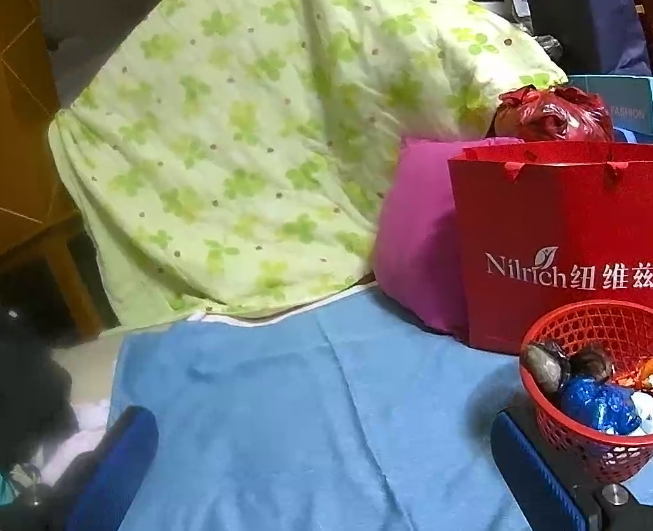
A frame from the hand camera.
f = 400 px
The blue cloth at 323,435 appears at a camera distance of 21.9 in.
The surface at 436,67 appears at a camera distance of 30.8 in.
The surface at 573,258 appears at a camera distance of 17.1 in.
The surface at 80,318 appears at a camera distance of 41.5 in.
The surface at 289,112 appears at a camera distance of 45.5 in.
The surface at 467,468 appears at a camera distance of 16.6 in.
